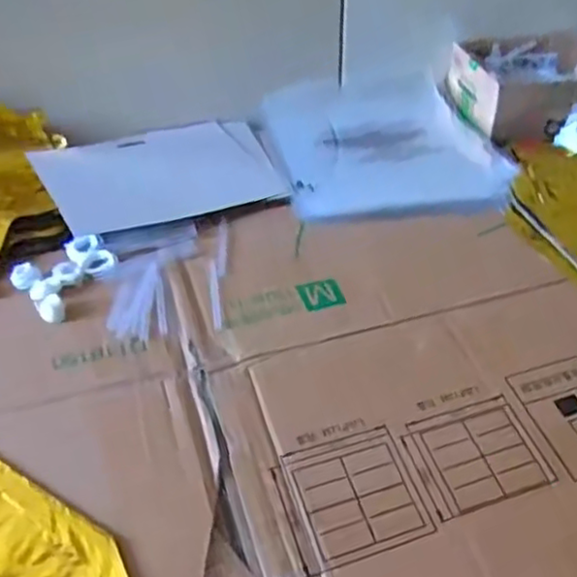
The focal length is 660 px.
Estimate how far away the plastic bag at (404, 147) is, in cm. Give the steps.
Endpoints: (288, 181), (517, 165)
Real span ≈ 24.6 cm
Span in the image = √((517 − 288)² + (181 − 165)²) = 230 px
Distance from the camera = focal length × real span ÷ span in the image = 660 × 24.6 ÷ 230 = 70.6 cm
